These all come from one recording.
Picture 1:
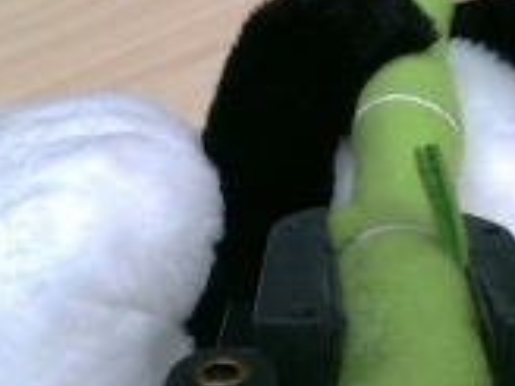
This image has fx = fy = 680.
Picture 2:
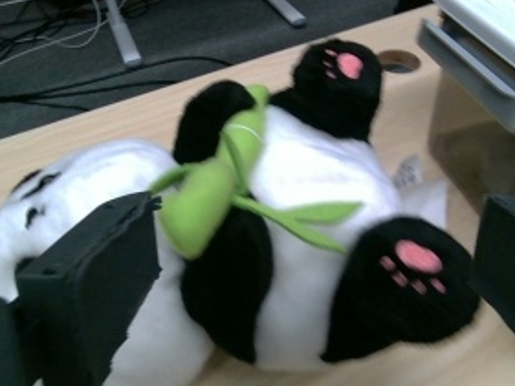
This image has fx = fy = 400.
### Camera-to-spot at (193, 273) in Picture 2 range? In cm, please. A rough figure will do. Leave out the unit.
16

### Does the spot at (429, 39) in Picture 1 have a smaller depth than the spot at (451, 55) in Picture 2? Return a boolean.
True

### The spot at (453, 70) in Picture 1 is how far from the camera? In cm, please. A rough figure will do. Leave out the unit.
12

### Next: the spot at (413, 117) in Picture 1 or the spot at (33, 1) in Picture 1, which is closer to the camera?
spot at (413, 117) in Picture 1

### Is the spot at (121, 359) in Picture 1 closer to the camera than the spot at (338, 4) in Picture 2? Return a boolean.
True

